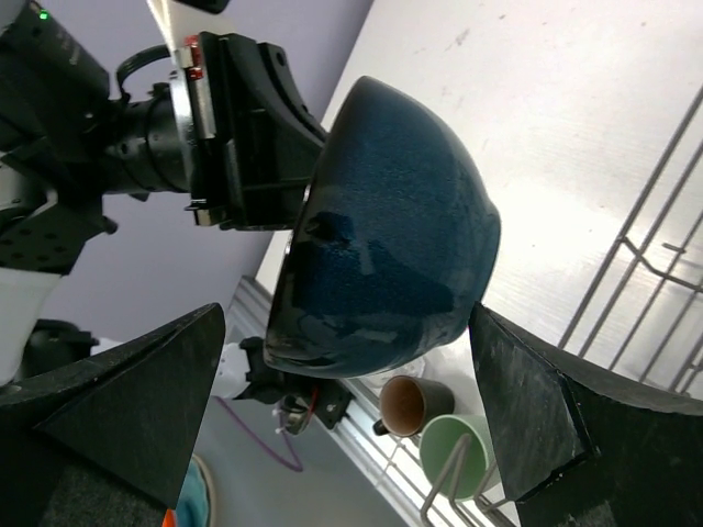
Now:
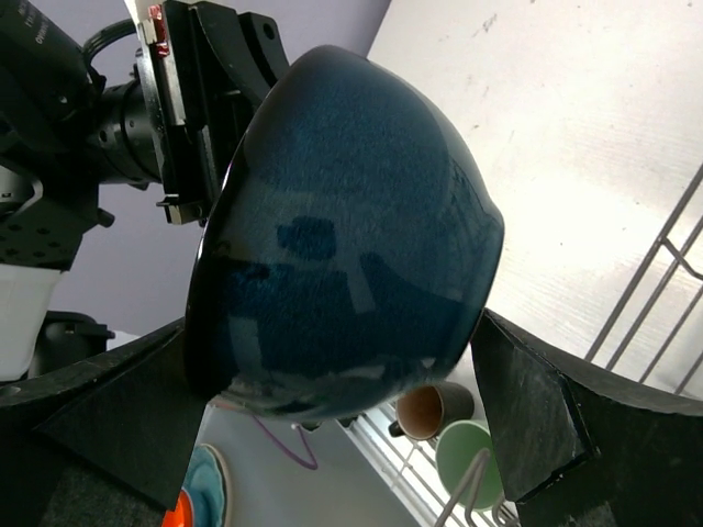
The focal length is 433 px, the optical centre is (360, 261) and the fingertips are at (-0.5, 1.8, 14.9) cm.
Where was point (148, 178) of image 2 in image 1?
[164, 187]
